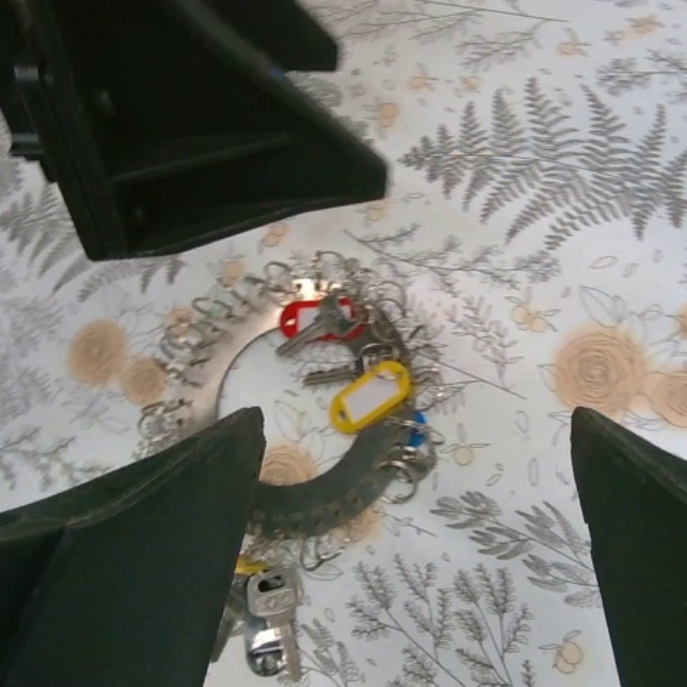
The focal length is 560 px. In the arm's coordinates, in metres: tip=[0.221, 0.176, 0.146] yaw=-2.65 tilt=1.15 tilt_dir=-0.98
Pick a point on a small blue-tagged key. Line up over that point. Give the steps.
Small blue-tagged key: pixel (417, 437)
Going straight down, the gripper lands at: (476, 459)
Offset right in the picture ≈ -0.030 m
Offset up in the picture ≈ 0.012 m
Picture right, in the arm's axes = (cos(yaw), sin(yaw)) = (cos(-2.65), sin(-2.65)) = (-0.882, -0.472)
Picture up, in the arm's axes = (-sin(yaw), cos(yaw)) = (0.472, -0.882)
Move = offset right * picture right + offset up * picture up = -0.030 * (-0.882, -0.472) + 0.012 * (0.472, -0.882) = (0.032, 0.004) m
New position = tip + move = (0.221, 0.176) + (0.032, 0.004) = (0.253, 0.180) m
Distance to move = sqrt(0.032^2 + 0.004^2) = 0.032 m
Already lined up (within 0.02 m)? 0.032 >= 0.02, so no
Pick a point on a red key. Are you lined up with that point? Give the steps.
Red key: pixel (299, 314)
Going straight down, the gripper lands at: (476, 459)
Offset right in the picture ≈ -0.095 m
Offset up in the picture ≈ 0.081 m
Picture right, in the arm's axes = (cos(yaw), sin(yaw)) = (cos(-2.65), sin(-2.65)) = (-0.882, -0.472)
Picture up, in the arm's axes = (-sin(yaw), cos(yaw)) = (0.472, -0.882)
Move = offset right * picture right + offset up * picture up = -0.095 * (-0.882, -0.472) + 0.081 * (0.472, -0.882) = (0.122, -0.027) m
New position = tip + move = (0.221, 0.176) + (0.122, -0.027) = (0.343, 0.149) m
Distance to move = sqrt(0.122^2 + (-0.027)^2) = 0.125 m
Lined up (within 0.02 m)? 0.125 >= 0.02, so no
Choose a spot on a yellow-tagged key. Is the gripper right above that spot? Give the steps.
Yellow-tagged key: pixel (382, 387)
Going straight down, the gripper lands at: (476, 459)
Offset right in the picture ≈ -0.047 m
Offset up in the picture ≈ 0.038 m
Picture right, in the arm's axes = (cos(yaw), sin(yaw)) = (cos(-2.65), sin(-2.65)) = (-0.882, -0.472)
Picture up, in the arm's axes = (-sin(yaw), cos(yaw)) = (0.472, -0.882)
Move = offset right * picture right + offset up * picture up = -0.047 * (-0.882, -0.472) + 0.038 * (0.472, -0.882) = (0.059, -0.011) m
New position = tip + move = (0.221, 0.176) + (0.059, -0.011) = (0.280, 0.165) m
Distance to move = sqrt(0.059^2 + (-0.011)^2) = 0.060 m
Lined up (within 0.02 m)? 0.060 >= 0.02, so no
